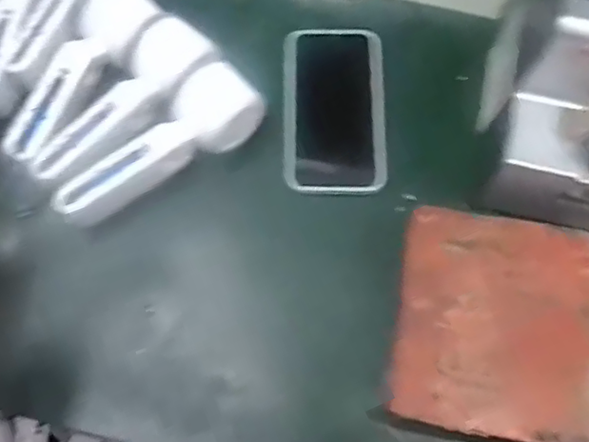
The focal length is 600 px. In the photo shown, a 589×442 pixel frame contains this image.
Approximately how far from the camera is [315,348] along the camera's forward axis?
0.43 meters

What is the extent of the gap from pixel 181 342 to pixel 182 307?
0.03 metres

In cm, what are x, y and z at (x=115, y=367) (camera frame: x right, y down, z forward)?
(-12.6, 10.3, 41.7)

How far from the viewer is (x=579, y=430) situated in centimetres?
37.6

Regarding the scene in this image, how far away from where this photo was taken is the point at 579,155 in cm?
39.8

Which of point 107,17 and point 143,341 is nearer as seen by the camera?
point 143,341

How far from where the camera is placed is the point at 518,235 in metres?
0.42

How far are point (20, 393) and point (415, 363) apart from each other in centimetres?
26.9

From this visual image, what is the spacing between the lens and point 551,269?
41.2 centimetres

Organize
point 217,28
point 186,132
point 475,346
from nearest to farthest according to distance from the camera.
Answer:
point 475,346 < point 186,132 < point 217,28

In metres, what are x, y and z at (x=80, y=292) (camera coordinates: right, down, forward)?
(-0.159, 0.053, 0.436)

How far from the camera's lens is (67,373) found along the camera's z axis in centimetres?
41.3

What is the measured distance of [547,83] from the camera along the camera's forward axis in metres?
0.40

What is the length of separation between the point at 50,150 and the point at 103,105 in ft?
0.17

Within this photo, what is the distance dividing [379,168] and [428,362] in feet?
0.50

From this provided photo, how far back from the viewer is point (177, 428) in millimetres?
402

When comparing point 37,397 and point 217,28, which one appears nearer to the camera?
point 37,397

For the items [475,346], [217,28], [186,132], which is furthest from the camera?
[217,28]

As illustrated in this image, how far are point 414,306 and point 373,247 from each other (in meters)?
0.06

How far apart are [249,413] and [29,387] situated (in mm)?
153

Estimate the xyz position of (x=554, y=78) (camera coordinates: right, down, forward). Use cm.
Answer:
(16.7, -9.2, 39.9)

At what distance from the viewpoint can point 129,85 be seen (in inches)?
17.91
